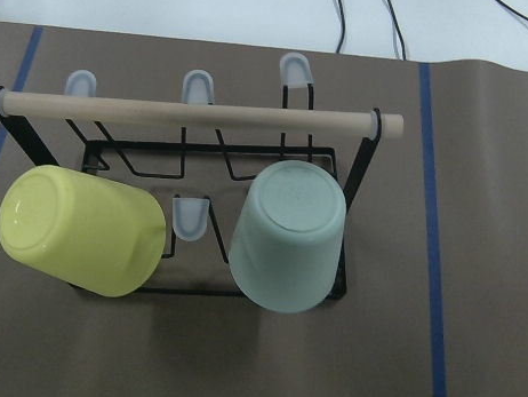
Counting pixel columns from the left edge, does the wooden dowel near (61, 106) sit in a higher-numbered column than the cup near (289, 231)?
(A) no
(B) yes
A
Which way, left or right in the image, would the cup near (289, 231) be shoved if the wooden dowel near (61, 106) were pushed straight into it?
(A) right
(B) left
A
